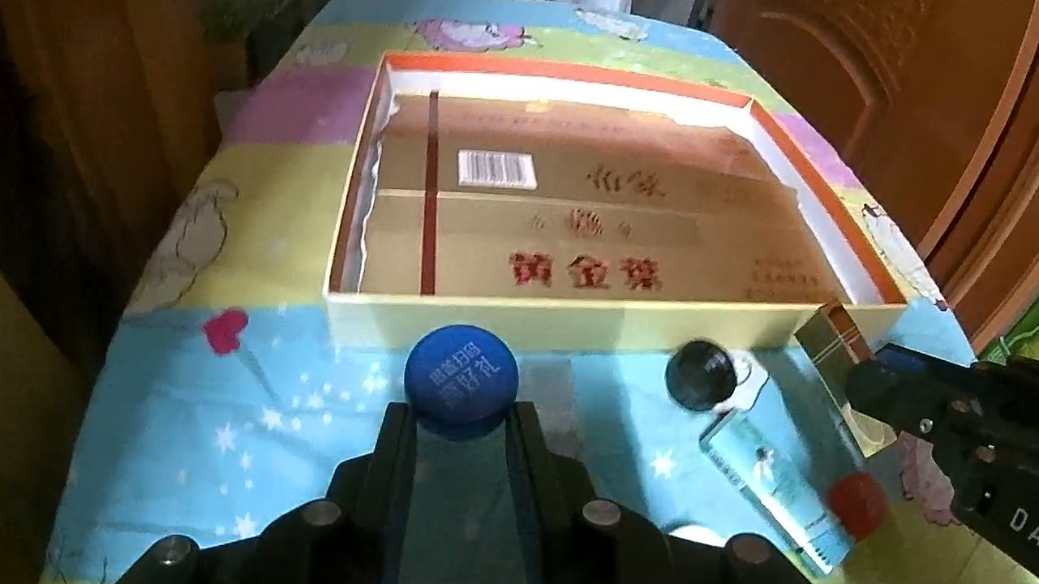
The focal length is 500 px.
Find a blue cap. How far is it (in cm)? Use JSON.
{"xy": [461, 375], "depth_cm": 12.2}
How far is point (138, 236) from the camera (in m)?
0.222
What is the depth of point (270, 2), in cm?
155.3
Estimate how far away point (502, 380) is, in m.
0.122
